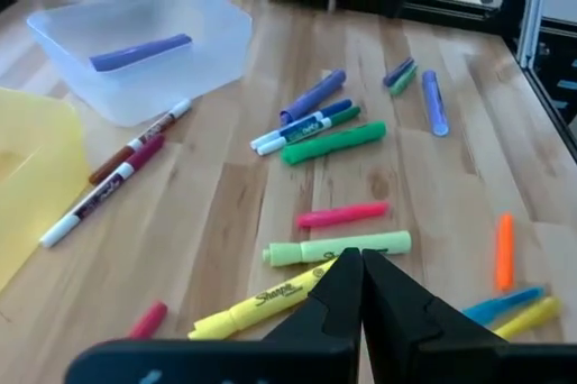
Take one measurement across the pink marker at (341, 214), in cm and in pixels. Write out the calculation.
Real size ≈ 8.5 cm
Edge pixels: (296, 222), (387, 207)
Size in pixels = sqrt((387 - 296)^2 + (222 - 207)^2) = 92 px
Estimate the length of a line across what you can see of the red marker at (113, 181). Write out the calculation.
Real size ≈ 13.5 cm
Edge pixels: (43, 245), (163, 136)
Size in pixels = sqrt((163 - 43)^2 + (245 - 136)^2) = 162 px
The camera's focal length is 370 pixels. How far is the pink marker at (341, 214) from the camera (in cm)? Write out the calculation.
Distance from the camera = focal length * real size / size in pixels = 370 * 8.5 / 92 = 34.2 cm
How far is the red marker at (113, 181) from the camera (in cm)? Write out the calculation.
Distance from the camera = focal length * real size / size in pixels = 370 * 13.5 / 162 = 30.8 cm
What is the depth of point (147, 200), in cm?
30.7
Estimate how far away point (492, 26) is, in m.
0.628
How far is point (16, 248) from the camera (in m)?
0.244
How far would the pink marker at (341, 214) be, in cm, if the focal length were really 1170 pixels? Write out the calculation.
Distance from the camera = focal length * real size / size in pixels = 1170 * 8.5 / 92 = 108.1 cm
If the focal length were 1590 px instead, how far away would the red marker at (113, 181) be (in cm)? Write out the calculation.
Distance from the camera = focal length * real size / size in pixels = 1590 * 13.5 / 162 = 132.5 cm
